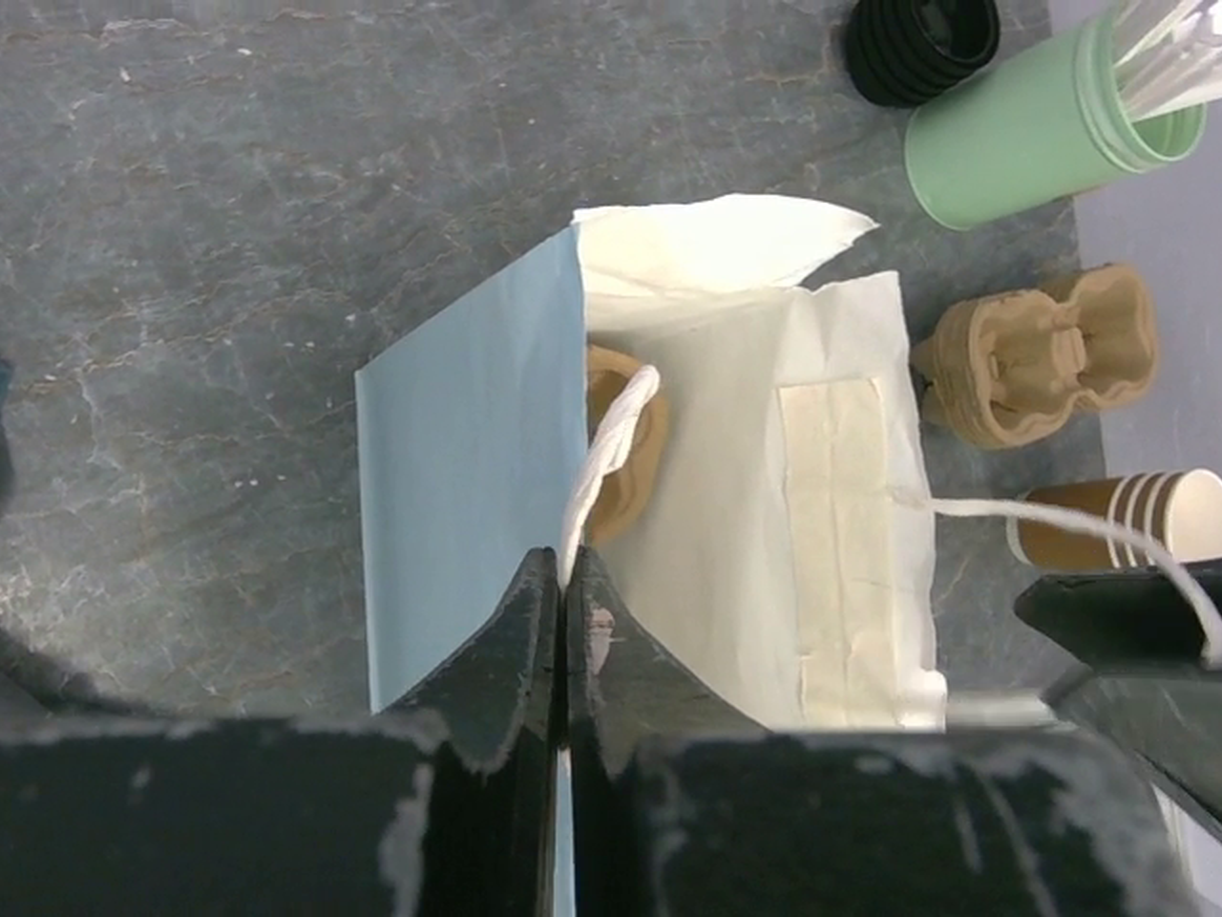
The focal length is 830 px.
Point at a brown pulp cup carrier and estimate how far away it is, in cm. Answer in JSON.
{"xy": [1035, 354], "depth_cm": 60.3}
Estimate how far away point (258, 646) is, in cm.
41.7
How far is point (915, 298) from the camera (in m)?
0.631
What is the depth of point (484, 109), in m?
0.481
